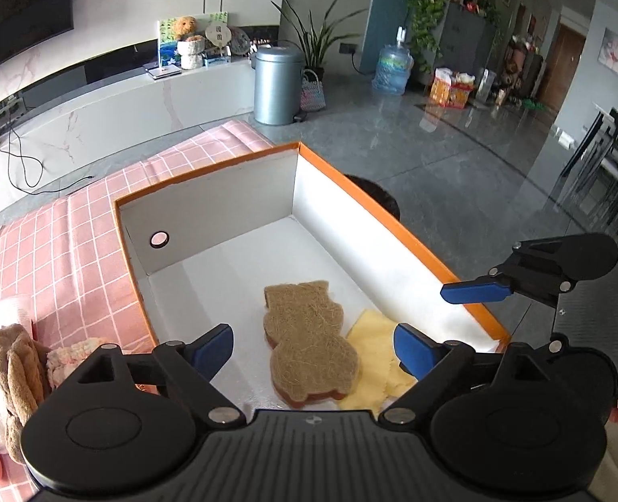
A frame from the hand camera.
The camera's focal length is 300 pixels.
**Question:** How distant is point 285,245 from point 237,70? Give it in metres.
**Answer:** approximately 1.38 m

**Question:** How far off is point 369,89 from point 256,355? Give it in metres.
**Answer:** approximately 2.38 m

**Question:** Report the depth value at point 369,89. Give it in metres.
**Answer:** approximately 2.12 m

